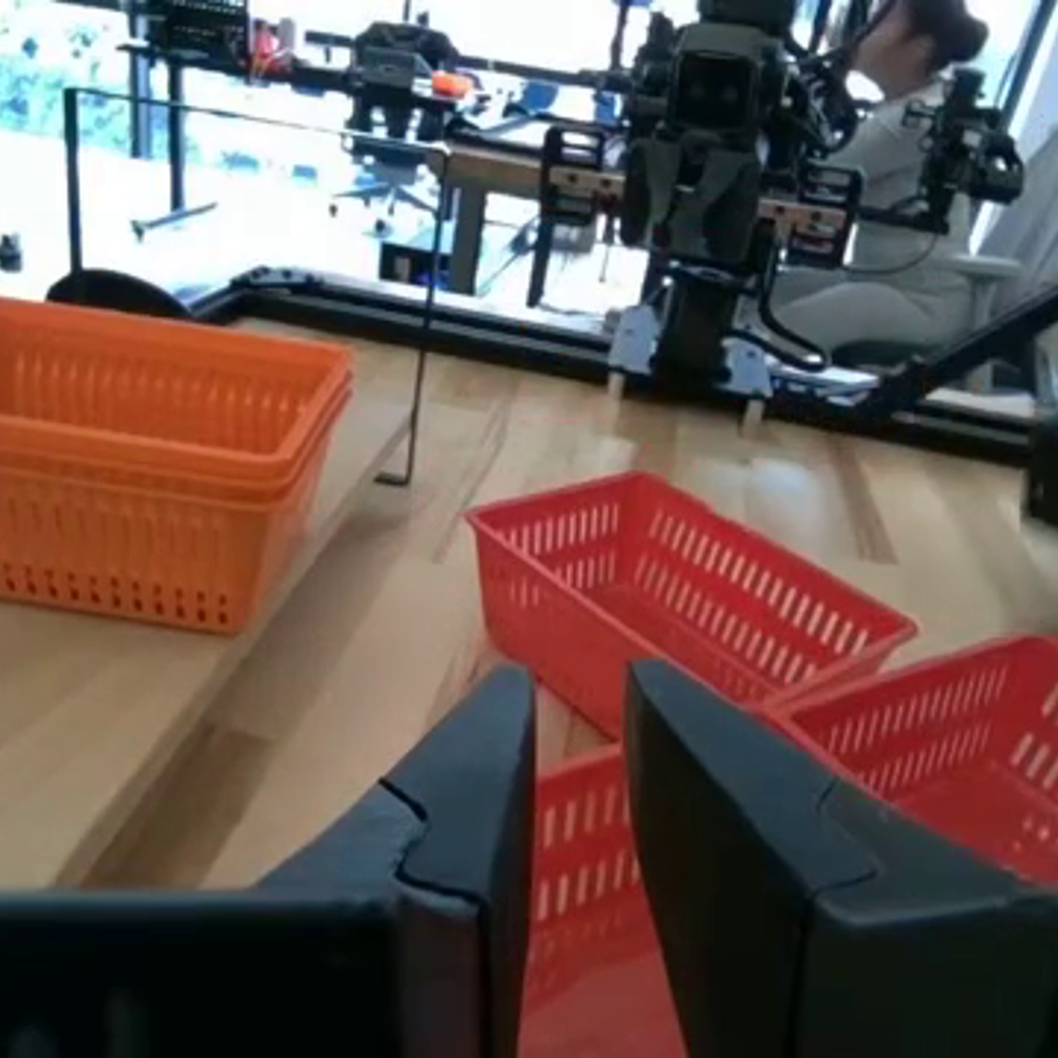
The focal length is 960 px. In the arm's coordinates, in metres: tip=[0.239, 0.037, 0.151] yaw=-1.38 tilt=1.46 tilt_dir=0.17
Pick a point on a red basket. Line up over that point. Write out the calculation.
Red basket: at (601, 1009)
Where the gripper would land: below the image
Gap right in the image ≈ 0.049 m
Gap up in the image ≈ 0.096 m
Image right, in the arm's axes = (cos(yaw), sin(yaw)) = (cos(-1.38), sin(-1.38)) = (0.190, -0.982)
Image up, in the arm's axes = (-sin(yaw), cos(yaw)) = (0.982, 0.190)
Move = gap right × image right + gap up × image up = 0.049 × (0.190, -0.982) + 0.096 × (0.982, 0.190) = (0.104, -0.030) m
Goal = tip + move = (0.239, 0.037) + (0.104, -0.030) = (0.343, 0.007) m
Length of the move = √(0.104² + (-0.030)²) = 0.108 m
Lined up before the move (within 0.02 m)? 0.108 ≥ 0.02, so no
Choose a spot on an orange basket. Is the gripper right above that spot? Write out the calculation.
Orange basket: at (63, 451)
Where the gripper would land: below the image
Gap right in the image ≈ -0.126 m
Gap up in the image ≈ 0.168 m
Image right, in the arm's axes = (cos(yaw), sin(yaw)) = (cos(-1.38), sin(-1.38)) = (0.190, -0.982)
Image up, in the arm's axes = (-sin(yaw), cos(yaw)) = (0.982, 0.190)
Move = gap right × image right + gap up × image up = -0.126 × (0.190, -0.982) + 0.168 × (0.982, 0.190) = (0.141, 0.156) m
Goal = tip + move = (0.239, 0.037) + (0.141, 0.156) = (0.380, 0.193) m
Length of the move = √(0.141² + 0.156²) = 0.210 m
Lined up (within 0.02 m)? 0.210 ≥ 0.02, so no
